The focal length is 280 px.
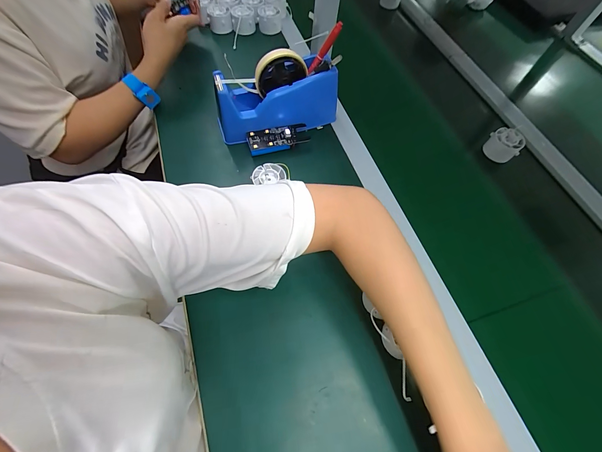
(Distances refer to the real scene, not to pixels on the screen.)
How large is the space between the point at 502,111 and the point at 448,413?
0.823m

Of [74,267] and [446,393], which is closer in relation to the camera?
[74,267]

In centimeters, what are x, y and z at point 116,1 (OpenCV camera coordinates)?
(-38.8, -47.2, 57.9)

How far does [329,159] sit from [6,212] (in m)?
0.395

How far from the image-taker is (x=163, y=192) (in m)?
0.200

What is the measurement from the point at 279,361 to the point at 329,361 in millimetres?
60

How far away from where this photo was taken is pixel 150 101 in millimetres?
453

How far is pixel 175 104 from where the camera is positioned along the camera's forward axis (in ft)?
1.816

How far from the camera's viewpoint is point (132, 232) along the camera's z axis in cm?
17.6

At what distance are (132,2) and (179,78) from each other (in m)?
0.204

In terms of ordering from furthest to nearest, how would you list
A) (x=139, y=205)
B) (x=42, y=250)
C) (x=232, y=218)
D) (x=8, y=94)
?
1. (x=8, y=94)
2. (x=232, y=218)
3. (x=139, y=205)
4. (x=42, y=250)

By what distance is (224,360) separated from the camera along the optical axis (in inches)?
12.41

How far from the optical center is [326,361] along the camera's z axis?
0.329m

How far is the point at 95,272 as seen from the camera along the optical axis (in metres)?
0.163

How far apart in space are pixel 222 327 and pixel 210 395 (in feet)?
0.238

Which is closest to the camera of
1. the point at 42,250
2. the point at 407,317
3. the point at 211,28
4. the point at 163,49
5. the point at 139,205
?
the point at 42,250

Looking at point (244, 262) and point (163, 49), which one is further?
point (163, 49)

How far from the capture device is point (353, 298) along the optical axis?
36.3 centimetres

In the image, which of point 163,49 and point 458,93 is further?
point 458,93

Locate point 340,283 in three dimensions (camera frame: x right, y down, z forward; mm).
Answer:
(52, 77, 369)

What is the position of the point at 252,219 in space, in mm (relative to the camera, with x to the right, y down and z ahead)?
(-39, -5, 223)

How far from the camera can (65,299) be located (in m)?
0.154
